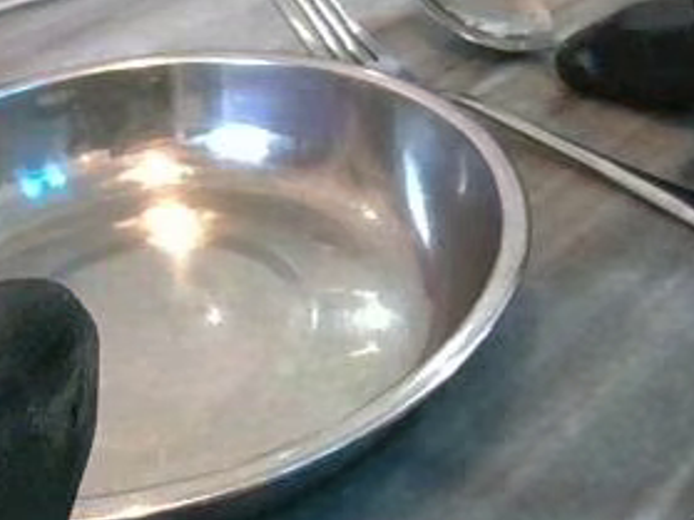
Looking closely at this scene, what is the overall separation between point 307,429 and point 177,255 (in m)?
0.067

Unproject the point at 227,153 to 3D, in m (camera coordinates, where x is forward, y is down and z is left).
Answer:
(0.267, -0.028, 0.031)

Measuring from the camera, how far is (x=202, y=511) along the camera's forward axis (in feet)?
0.543

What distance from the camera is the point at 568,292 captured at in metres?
0.229

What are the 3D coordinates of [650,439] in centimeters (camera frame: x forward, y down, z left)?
(19.2, 3.4, -5.8)

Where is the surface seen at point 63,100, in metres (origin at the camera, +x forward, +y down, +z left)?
(0.262, -0.041, 0.073)

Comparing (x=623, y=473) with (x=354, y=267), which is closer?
(x=623, y=473)

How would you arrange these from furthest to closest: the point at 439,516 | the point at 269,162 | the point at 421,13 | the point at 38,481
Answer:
the point at 421,13 > the point at 269,162 > the point at 439,516 > the point at 38,481

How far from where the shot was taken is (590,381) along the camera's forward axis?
0.205 m

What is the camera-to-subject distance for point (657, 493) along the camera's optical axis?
0.181 metres

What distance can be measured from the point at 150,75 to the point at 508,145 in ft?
0.323

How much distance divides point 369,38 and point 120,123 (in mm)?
102

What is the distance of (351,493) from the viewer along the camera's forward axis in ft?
0.610

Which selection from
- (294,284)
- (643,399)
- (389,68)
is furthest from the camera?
(389,68)

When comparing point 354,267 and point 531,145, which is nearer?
point 354,267

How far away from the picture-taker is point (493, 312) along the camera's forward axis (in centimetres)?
18.5

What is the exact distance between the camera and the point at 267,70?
26.5 centimetres

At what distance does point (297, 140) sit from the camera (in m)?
0.264

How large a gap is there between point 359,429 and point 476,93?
0.169 m

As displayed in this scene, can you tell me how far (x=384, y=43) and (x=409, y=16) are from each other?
2.5cm

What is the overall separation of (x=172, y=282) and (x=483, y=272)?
0.076 m

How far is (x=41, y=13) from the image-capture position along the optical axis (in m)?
0.396

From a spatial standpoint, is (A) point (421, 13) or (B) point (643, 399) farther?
(A) point (421, 13)
